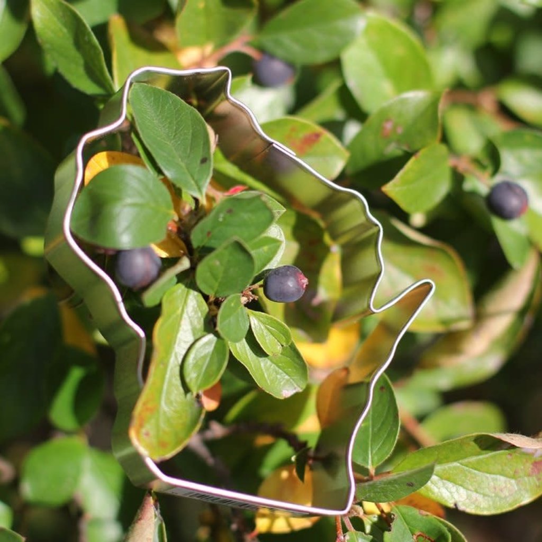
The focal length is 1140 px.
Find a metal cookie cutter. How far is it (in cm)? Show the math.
Position in the image: (309, 200)
Opposite edges: (136, 70), (348, 509)
Size in the image = √((348 - 136)² + (509 - 70)²) = 488 px
True size ≈ 9.7 cm
Distance from the camera = focal length × true size / size in the image = 1140 × 9.7 / 488 = 22.7 cm
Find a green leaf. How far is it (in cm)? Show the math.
Position in the image: (163, 380)
Opposite edges: (157, 460), (184, 286)
Size in the image = √((184 - 157)² + (460 - 286)²) = 176 px
True size ≈ 3.2 cm
Distance from the camera = focal length × true size / size in the image = 1140 × 3.2 / 176 = 20.7 cm
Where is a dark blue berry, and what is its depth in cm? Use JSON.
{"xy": [285, 284], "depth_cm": 21.0}
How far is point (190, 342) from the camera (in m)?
0.21
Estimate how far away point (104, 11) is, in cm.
27.0
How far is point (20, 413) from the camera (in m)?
0.29
